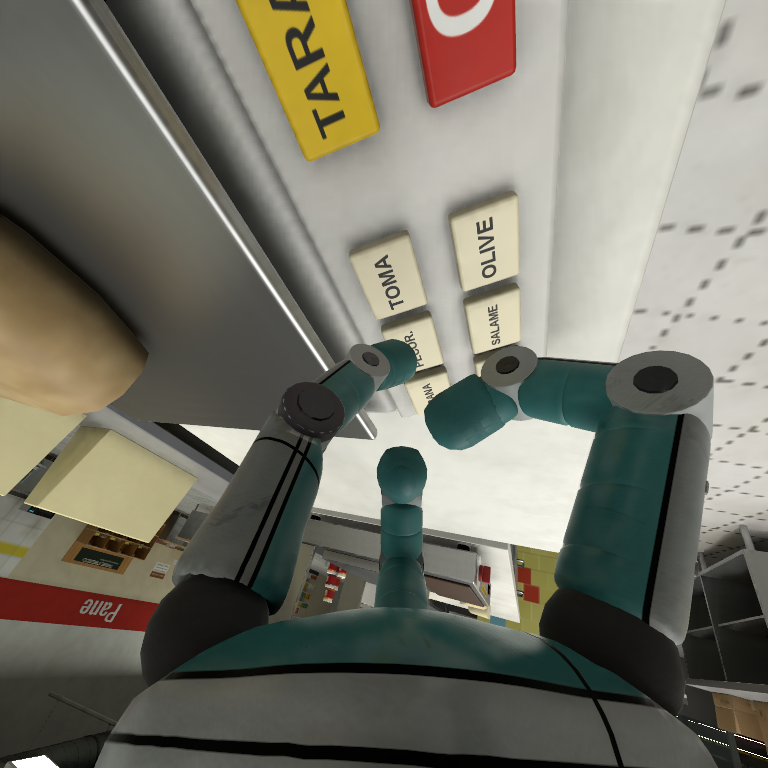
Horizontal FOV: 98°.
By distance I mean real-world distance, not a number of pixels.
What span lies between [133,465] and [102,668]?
41.631ft

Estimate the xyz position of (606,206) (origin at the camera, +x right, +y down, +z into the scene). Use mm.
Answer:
(119, -95, 179)

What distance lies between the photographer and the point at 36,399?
167 mm

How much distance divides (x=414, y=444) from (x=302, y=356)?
0.313 m

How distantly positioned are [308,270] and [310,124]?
0.211ft

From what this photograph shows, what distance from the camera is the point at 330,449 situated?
22.21 inches

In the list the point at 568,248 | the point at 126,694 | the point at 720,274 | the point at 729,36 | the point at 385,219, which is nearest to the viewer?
the point at 385,219

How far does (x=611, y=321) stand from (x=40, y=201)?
0.320 metres

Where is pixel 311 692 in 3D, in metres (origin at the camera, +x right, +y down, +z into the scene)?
(-0.006, 0.026, 0.028)

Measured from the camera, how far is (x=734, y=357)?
1227mm

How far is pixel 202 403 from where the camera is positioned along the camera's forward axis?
275mm

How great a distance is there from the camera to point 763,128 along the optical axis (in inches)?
29.49

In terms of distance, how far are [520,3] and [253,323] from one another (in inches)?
6.15

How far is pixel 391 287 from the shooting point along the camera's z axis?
6.57 inches

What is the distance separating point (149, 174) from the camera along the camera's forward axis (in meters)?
0.118

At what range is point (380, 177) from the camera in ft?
0.453

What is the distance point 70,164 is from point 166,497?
1069mm

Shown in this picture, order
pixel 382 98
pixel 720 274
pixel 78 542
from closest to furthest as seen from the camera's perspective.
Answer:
pixel 382 98
pixel 720 274
pixel 78 542

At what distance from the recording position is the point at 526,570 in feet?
7.963

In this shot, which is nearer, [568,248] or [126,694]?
[568,248]

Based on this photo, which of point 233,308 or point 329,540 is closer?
point 233,308

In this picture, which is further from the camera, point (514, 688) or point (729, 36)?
point (729, 36)

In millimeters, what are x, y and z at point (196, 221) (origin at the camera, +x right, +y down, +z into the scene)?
(-72, -63, 129)
